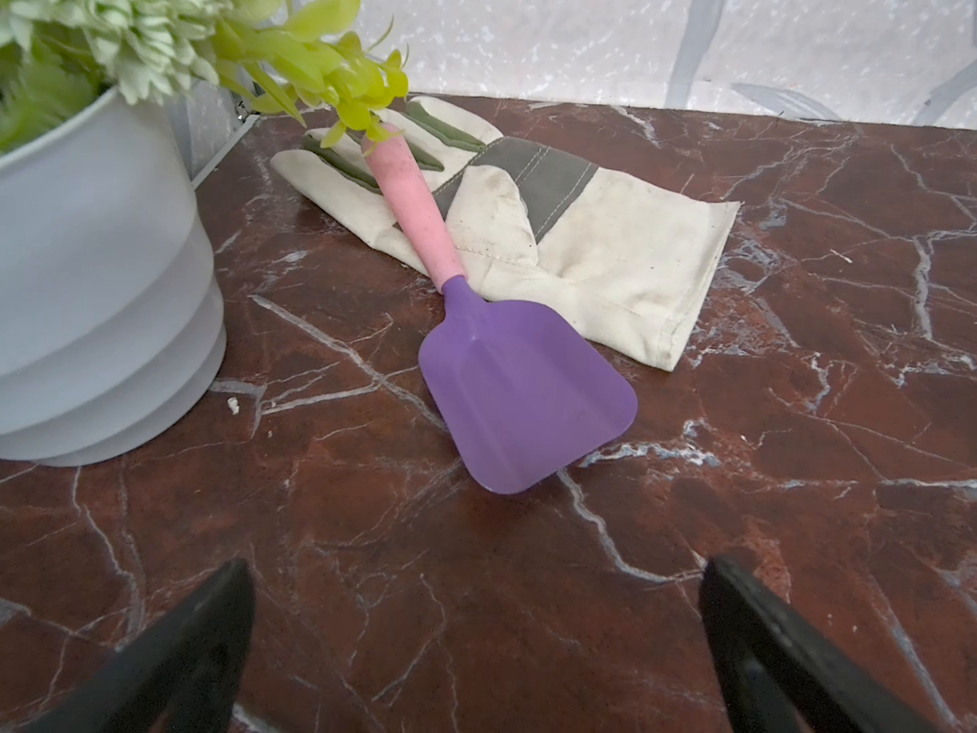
the white flower pot at (16, 288) L/R ... left
the work glove at (591, 252) L/R ... right
the purple trowel at (523, 393) L/R ... right
